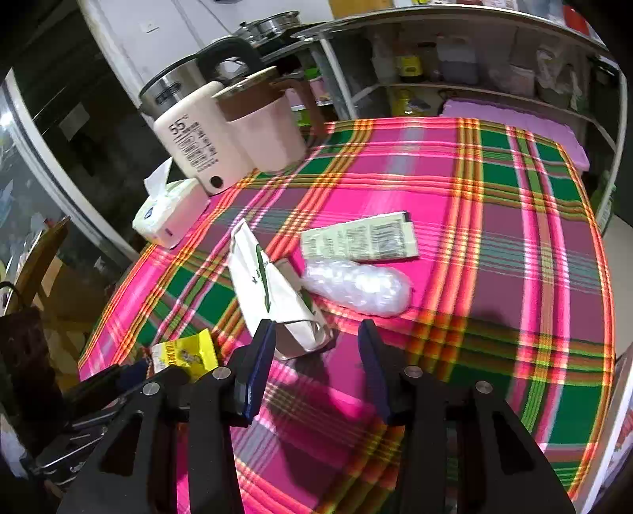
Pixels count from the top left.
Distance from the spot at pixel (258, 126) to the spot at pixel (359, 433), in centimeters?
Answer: 29.9 centimeters
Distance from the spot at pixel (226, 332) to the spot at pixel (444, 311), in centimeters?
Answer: 15.6 centimeters
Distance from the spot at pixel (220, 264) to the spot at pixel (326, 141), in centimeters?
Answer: 22.3 centimeters
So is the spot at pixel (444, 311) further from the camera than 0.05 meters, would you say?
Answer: yep
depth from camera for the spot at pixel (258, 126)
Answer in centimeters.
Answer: 24.3 centimeters
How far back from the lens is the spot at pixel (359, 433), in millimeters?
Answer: 104 millimeters
